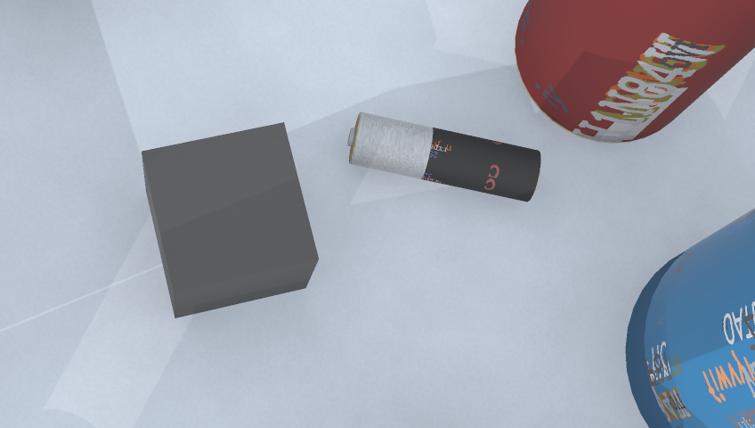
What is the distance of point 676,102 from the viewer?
0.33 meters

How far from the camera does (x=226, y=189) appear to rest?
30.4cm

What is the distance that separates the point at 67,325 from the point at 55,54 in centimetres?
7.4

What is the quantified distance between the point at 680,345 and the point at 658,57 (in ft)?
0.23

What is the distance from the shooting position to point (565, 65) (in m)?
0.33

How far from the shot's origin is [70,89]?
34.1 centimetres

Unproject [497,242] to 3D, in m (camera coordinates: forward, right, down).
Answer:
(0.347, 0.033, 0.008)

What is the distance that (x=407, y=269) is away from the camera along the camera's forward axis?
34.2 cm

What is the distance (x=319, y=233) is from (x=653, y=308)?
9.0 centimetres

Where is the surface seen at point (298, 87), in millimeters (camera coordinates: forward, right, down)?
(350, -22, -35)

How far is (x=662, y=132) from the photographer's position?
363 millimetres

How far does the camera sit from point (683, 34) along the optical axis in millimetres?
283

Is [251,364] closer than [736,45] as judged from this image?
No

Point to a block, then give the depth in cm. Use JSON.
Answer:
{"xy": [229, 218], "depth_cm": 30.2}

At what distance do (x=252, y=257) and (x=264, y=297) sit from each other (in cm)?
3.5

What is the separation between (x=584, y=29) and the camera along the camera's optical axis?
30.8 cm

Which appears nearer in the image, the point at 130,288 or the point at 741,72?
the point at 130,288

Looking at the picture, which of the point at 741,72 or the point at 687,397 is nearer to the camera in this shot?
the point at 687,397
